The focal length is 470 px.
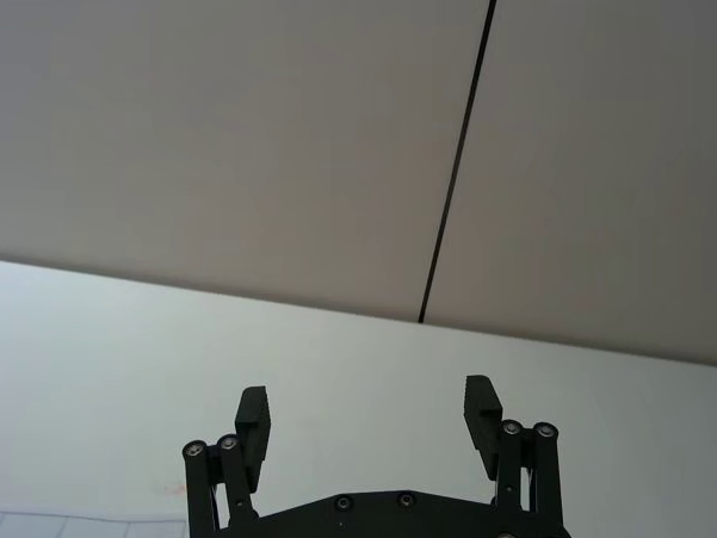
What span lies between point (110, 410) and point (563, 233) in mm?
379

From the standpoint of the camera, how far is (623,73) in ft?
1.14

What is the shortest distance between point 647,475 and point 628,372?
10.9 centimetres

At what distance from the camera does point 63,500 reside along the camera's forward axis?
26.4cm

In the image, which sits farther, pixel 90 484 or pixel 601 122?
pixel 601 122

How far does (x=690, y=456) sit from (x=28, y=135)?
594mm

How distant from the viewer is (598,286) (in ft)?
1.40

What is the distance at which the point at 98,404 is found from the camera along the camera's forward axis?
0.32 metres

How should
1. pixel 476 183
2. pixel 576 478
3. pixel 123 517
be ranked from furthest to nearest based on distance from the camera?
pixel 476 183 → pixel 576 478 → pixel 123 517

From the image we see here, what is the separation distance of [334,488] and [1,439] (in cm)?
21.1

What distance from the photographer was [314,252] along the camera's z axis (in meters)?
0.43

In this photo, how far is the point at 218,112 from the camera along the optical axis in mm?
379

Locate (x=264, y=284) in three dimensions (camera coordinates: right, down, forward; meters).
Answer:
(-0.090, 0.015, 0.448)

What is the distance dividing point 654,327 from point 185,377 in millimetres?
421

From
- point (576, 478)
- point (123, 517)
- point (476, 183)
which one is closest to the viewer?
point (123, 517)

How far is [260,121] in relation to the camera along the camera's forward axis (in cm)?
37.9

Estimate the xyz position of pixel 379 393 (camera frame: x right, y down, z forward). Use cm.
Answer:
(1.6, 9.6, 36.1)

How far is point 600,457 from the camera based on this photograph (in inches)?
13.22

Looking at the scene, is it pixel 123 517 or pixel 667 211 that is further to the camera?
pixel 667 211

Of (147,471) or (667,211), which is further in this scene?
(667,211)

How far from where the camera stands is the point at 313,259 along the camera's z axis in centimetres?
43.3

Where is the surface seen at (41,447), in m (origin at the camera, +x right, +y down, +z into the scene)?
(-0.198, 0.112, 0.287)

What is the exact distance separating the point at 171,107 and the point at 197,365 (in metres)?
0.21
